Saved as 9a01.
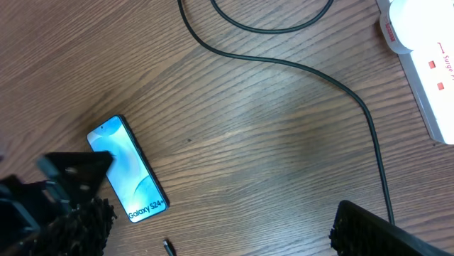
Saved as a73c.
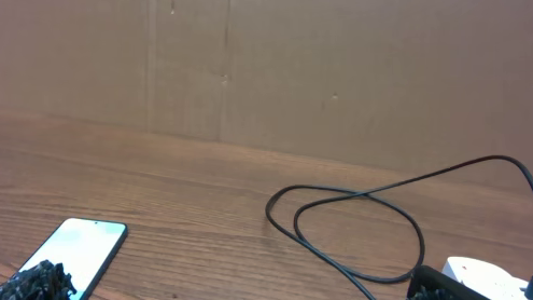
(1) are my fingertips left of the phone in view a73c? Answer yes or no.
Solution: no
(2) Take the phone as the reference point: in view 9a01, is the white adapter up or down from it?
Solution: up
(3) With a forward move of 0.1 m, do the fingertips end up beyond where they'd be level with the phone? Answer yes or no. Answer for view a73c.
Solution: no
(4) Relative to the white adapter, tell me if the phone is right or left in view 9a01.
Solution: left
